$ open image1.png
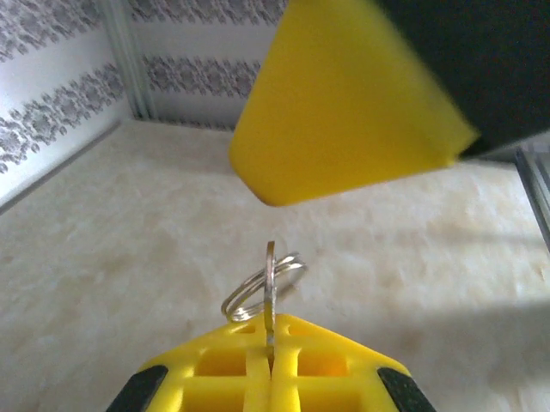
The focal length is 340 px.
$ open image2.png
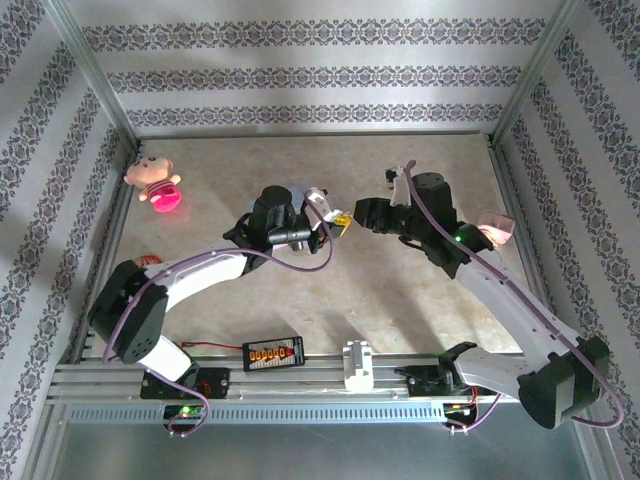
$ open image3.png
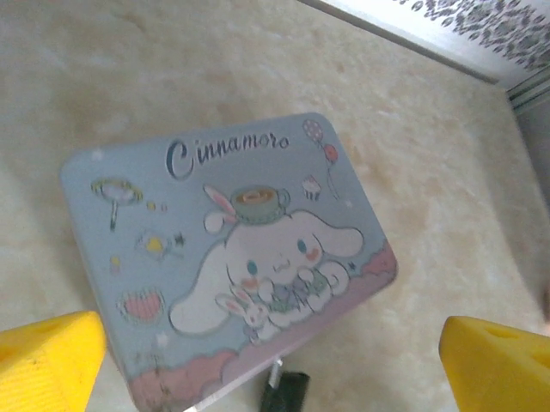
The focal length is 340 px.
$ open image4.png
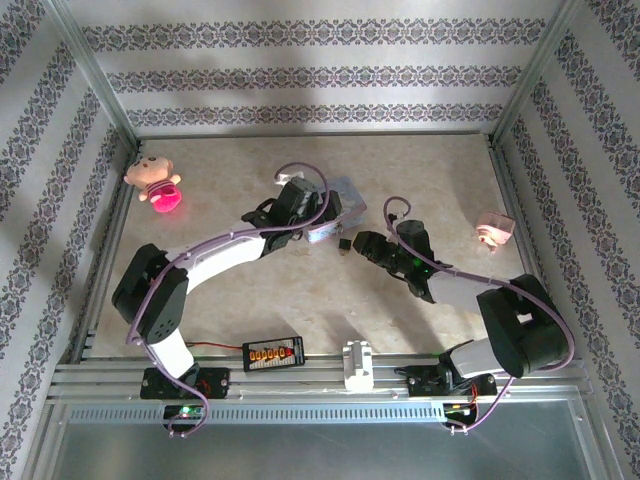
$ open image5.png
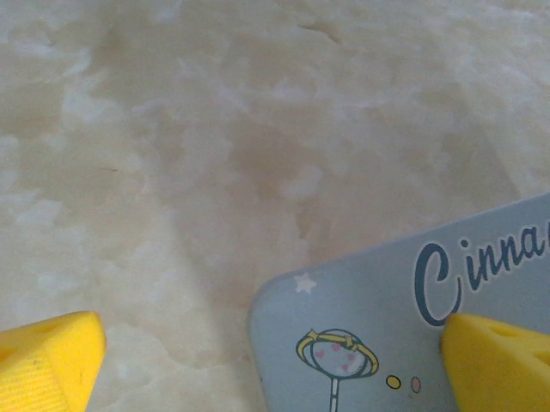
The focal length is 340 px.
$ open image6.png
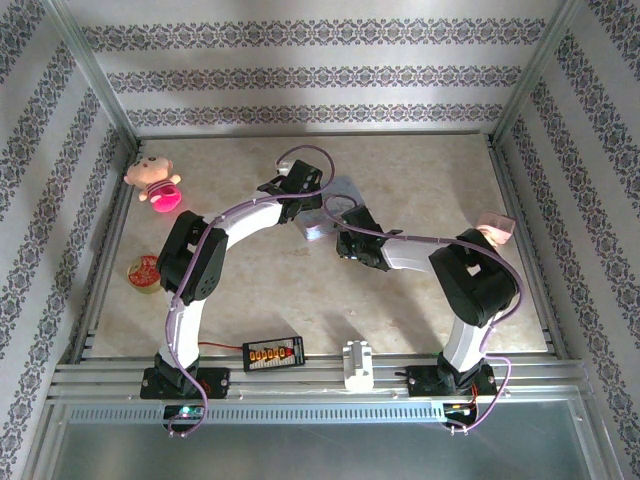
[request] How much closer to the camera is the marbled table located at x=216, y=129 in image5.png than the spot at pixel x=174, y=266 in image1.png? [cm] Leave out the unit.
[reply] 20.5
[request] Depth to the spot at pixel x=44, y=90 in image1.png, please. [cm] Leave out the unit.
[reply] 53.1
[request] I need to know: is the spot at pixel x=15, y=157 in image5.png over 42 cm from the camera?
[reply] no
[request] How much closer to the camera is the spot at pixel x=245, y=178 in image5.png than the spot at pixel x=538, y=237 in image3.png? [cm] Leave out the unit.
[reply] 28.9
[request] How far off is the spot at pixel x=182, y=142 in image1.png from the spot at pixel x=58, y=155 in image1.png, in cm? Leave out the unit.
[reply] 21.0
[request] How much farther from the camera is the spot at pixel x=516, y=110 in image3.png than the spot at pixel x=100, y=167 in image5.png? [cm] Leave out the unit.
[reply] 44.5
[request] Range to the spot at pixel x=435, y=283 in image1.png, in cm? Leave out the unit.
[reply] 36.5
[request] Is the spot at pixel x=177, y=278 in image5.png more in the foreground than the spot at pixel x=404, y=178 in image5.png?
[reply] yes
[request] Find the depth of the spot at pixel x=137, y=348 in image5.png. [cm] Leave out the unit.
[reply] 15.3
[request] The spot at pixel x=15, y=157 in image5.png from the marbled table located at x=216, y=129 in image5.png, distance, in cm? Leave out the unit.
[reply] 10.4
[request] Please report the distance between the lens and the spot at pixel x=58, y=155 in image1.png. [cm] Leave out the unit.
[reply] 57.5
